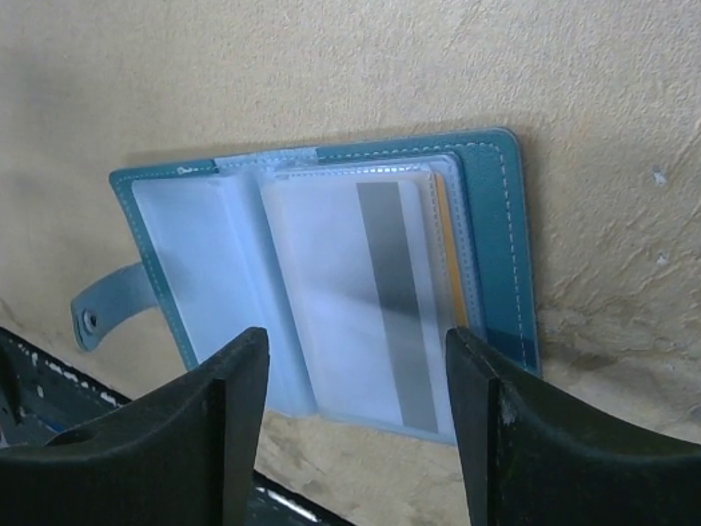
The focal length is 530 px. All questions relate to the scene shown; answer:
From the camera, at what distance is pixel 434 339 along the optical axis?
0.517ft

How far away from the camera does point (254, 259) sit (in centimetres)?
18.4

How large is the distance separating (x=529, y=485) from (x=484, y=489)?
3.1 centimetres

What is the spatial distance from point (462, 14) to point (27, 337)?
343 mm

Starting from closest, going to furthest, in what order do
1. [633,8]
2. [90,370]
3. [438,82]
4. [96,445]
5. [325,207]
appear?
[96,445] → [633,8] → [438,82] → [325,207] → [90,370]

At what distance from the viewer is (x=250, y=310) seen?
197 millimetres

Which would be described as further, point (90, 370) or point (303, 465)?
point (90, 370)

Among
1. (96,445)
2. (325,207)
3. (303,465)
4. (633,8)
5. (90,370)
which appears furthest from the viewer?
(90,370)

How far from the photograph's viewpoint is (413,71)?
136 mm

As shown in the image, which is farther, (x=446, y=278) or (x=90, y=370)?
(x=90, y=370)

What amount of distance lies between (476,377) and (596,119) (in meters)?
0.064

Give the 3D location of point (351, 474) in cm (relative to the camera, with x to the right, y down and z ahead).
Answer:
(0.1, 8.9, 21.7)

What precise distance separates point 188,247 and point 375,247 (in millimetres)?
83

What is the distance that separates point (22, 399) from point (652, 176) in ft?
1.405

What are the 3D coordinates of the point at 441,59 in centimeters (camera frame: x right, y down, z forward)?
(2.3, -5.0, 13.1)

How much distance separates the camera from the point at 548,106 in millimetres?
121

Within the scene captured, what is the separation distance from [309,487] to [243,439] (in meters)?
0.139

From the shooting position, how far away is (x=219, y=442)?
9.6 cm

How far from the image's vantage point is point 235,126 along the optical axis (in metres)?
0.175

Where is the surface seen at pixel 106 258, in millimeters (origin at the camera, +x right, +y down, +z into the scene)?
(-116, -2, 251)

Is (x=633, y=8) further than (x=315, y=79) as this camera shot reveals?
No

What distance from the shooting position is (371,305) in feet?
0.539

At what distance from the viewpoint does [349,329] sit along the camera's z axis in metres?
0.173
